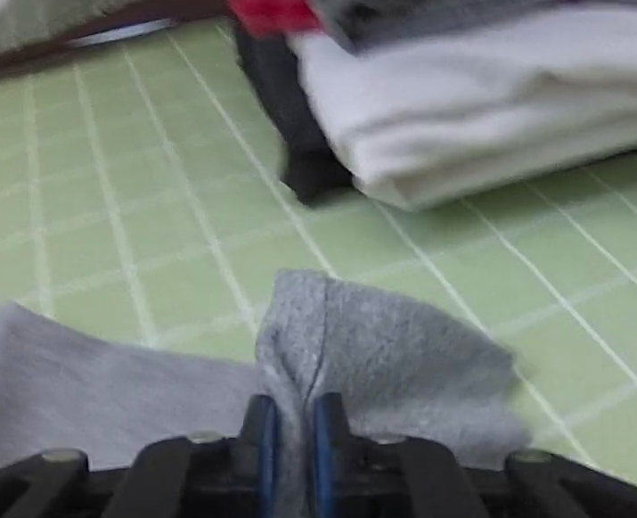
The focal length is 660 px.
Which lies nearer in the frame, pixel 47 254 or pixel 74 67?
pixel 47 254

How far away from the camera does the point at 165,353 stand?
9.20 inches

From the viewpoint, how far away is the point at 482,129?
0.842 feet

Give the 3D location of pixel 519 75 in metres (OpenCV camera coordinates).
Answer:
(0.081, -0.073, 0.250)

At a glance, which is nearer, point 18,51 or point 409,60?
point 409,60

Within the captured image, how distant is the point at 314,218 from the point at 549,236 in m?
0.105

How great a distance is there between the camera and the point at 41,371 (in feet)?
0.747

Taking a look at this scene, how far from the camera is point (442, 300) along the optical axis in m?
0.253

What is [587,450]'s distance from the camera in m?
0.197

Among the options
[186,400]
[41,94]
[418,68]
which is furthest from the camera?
[41,94]

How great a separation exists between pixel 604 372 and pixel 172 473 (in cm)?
18.5

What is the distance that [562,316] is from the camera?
0.243 m

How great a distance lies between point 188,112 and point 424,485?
0.334 metres

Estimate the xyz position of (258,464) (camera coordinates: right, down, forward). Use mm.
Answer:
(-9, 31, 97)

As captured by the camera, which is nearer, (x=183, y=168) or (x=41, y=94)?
(x=183, y=168)

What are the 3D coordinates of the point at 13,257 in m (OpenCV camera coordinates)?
(-0.141, 0.000, 0.284)

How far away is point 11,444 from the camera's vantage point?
20.3 centimetres

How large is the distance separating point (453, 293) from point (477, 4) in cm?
11.9

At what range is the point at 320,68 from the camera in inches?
10.84

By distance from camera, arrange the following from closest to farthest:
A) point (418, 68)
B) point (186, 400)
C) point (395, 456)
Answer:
point (395, 456) < point (186, 400) < point (418, 68)

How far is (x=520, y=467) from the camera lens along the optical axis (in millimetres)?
87

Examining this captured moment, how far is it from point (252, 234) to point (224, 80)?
0.546 feet

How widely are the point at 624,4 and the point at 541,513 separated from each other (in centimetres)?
25.3
